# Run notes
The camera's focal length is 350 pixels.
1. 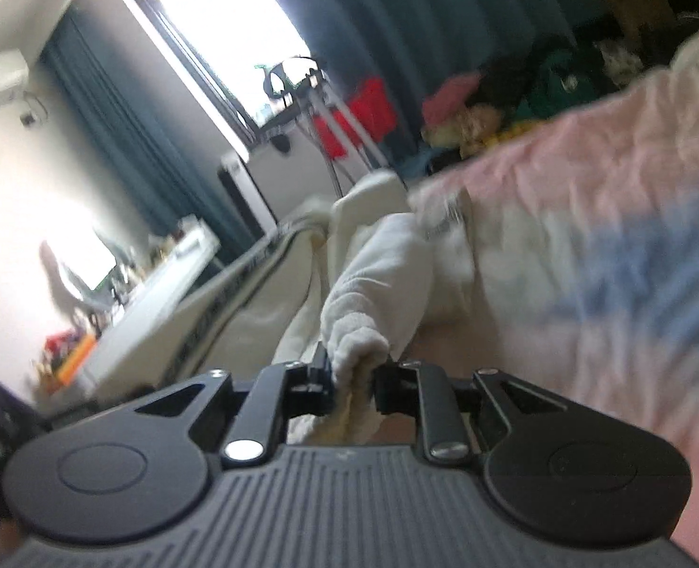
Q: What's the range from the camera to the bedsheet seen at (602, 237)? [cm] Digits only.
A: 29.8
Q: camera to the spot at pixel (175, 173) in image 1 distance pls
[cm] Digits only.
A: 188.9
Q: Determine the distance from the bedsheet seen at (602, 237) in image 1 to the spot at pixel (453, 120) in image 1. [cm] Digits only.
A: 107.2
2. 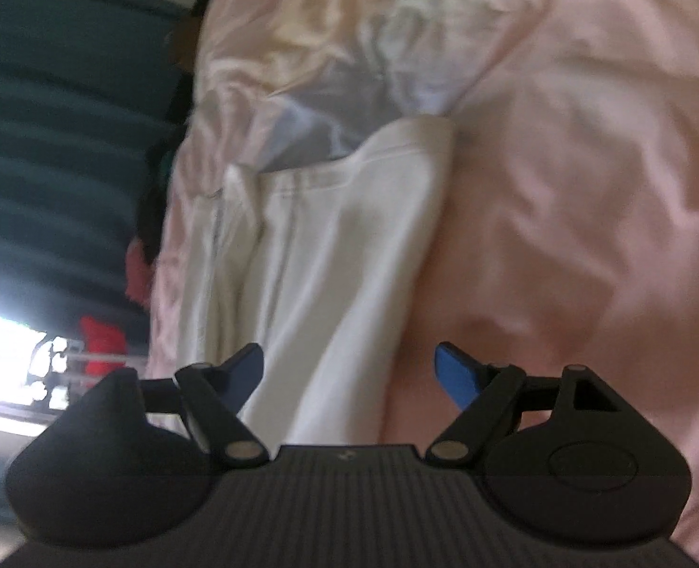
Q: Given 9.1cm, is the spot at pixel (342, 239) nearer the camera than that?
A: no
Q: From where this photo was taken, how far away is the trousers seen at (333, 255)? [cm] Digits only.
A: 22.2
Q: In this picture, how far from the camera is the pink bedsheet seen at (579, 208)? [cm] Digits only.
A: 12.7
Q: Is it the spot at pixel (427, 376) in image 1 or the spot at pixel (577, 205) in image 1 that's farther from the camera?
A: spot at pixel (577, 205) in image 1
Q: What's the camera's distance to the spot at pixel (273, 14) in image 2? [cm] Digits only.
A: 45.9
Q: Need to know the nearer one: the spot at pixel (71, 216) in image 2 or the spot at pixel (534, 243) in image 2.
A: spot at pixel (534, 243) in image 2
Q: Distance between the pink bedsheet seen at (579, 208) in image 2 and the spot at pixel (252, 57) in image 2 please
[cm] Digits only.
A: 52.1
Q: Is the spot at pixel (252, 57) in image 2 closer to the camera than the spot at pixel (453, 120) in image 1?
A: yes
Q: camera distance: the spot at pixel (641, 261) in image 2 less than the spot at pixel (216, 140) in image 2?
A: yes
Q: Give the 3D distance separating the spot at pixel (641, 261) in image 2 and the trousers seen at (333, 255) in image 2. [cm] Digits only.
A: 17.2
